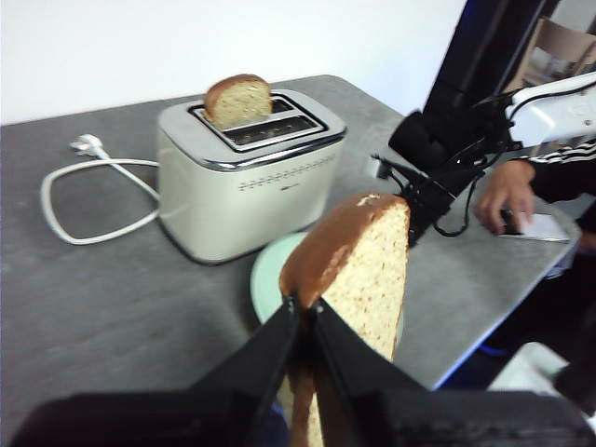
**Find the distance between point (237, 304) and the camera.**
Close to 559 millimetres.

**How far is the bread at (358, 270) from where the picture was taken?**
Around 146 millimetres.

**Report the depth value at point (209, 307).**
The depth is 546 millimetres.

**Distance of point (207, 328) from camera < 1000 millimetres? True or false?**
True.

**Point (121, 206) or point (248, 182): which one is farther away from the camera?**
Point (121, 206) is the farther one.

